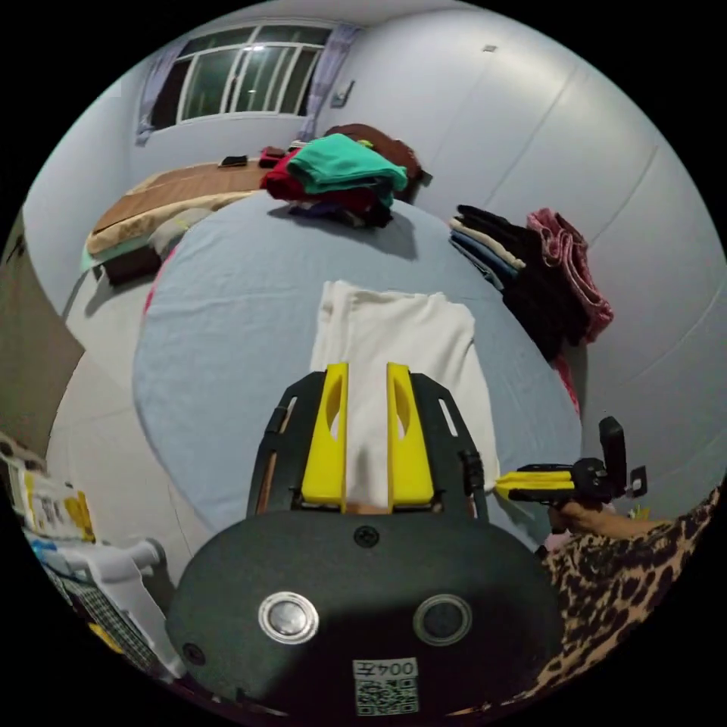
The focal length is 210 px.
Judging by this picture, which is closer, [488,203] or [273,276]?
[273,276]

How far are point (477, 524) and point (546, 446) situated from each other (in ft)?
1.57

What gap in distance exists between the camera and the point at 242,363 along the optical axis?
241 millimetres

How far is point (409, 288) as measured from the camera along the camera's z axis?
1.409 feet

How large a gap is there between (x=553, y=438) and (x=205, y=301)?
733mm

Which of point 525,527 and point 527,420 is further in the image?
point 527,420

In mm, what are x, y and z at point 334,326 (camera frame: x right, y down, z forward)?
(-44, -62, 295)

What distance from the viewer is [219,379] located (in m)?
0.22

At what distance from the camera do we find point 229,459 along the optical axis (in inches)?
7.31

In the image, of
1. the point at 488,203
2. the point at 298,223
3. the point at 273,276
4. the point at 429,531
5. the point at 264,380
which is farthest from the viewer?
the point at 488,203

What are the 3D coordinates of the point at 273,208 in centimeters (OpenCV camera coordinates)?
(-25.1, -44.2, 45.2)

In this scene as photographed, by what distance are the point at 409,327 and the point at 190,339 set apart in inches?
13.11

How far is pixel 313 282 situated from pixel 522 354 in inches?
20.89

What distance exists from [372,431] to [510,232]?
74.5 centimetres

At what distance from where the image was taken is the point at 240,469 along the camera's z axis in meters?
0.18

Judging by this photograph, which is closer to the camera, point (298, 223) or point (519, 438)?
point (519, 438)

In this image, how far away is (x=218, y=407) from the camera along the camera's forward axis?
20.6 centimetres

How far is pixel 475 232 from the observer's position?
591 millimetres

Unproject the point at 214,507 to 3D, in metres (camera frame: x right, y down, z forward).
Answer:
(-0.152, 0.136, 0.156)

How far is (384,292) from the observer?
382 mm

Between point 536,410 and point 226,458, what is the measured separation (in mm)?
569

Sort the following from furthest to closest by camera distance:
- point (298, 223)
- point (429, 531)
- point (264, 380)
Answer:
point (298, 223) > point (264, 380) > point (429, 531)

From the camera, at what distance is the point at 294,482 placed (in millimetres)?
64
